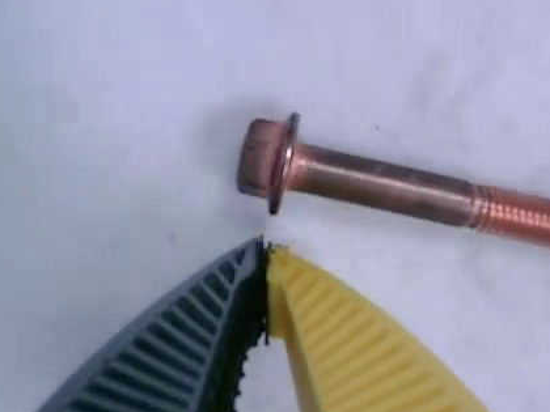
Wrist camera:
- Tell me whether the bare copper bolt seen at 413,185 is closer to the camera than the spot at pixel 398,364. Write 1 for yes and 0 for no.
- 0
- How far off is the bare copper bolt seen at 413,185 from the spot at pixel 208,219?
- ~4.5 cm
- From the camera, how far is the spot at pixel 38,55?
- ~12.8 cm
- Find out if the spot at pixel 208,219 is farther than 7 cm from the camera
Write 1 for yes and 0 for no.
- 1
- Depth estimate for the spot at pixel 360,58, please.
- ~11.9 cm
